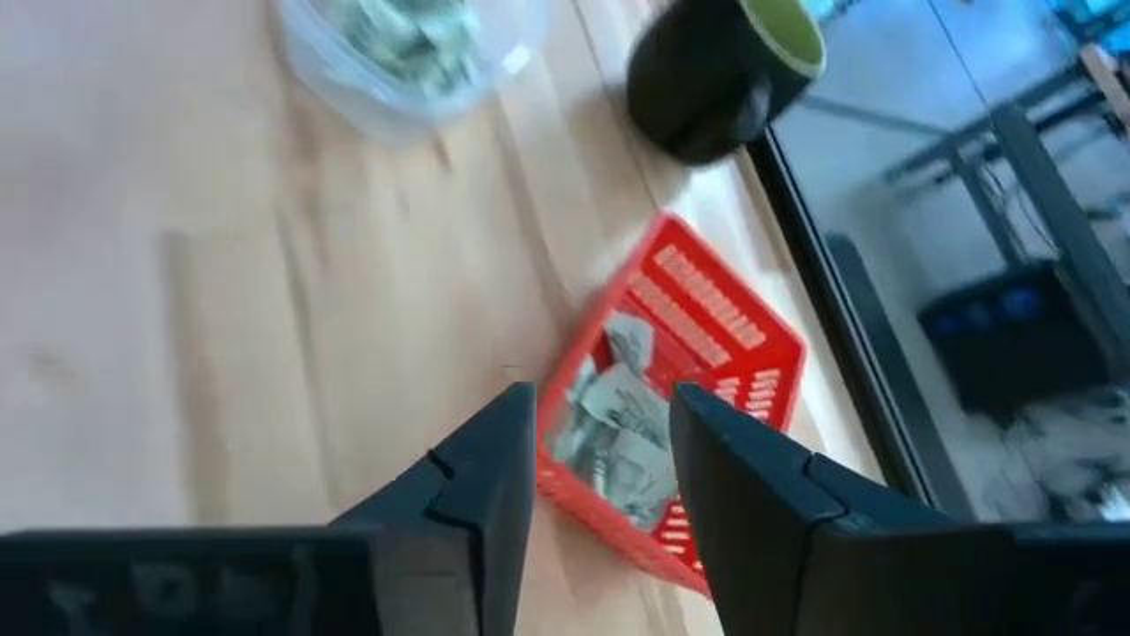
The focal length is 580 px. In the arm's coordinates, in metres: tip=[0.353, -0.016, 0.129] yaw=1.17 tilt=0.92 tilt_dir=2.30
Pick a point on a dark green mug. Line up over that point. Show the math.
Dark green mug: pixel (724, 64)
Where the gripper would land: (403, 504)
Offset right in the image ~ 0.134 m
Offset up in the image ~ 0.240 m
Image right, in the arm's axes = (cos(yaw), sin(yaw)) = (cos(1.17), sin(1.17)) = (0.390, 0.921)
Image up, in the arm's axes = (-sin(yaw), cos(yaw)) = (-0.921, 0.390)
Move = offset right * image right + offset up * image up = 0.134 * (0.390, 0.921) + 0.240 * (-0.921, 0.390) = (-0.169, 0.217) m
Goal = tip + move = (0.353, -0.016) + (-0.169, 0.217) = (0.184, 0.201) m
Length of the move = sqrt((-0.169)**2 + 0.217**2) = 0.275 m
Lined up already (within 0.02 m)? 0.275 >= 0.02, so no
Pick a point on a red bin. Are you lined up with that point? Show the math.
Red bin: pixel (707, 325)
Where the gripper would land: (403, 504)
Offset right in the image ~ 0.154 m
Offset up in the image ~ 0.103 m
Image right, in the arm's axes = (cos(yaw), sin(yaw)) = (cos(1.17), sin(1.17)) = (0.390, 0.921)
Image up, in the arm's axes = (-sin(yaw), cos(yaw)) = (-0.921, 0.390)
Move = offset right * image right + offset up * image up = 0.154 * (0.390, 0.921) + 0.103 * (-0.921, 0.390) = (-0.035, 0.182) m
Goal = tip + move = (0.353, -0.016) + (-0.035, 0.182) = (0.318, 0.166) m
Length of the move = sqrt((-0.035)**2 + 0.182**2) = 0.185 m
Lined up (within 0.02 m)? 0.185 >= 0.02, so no
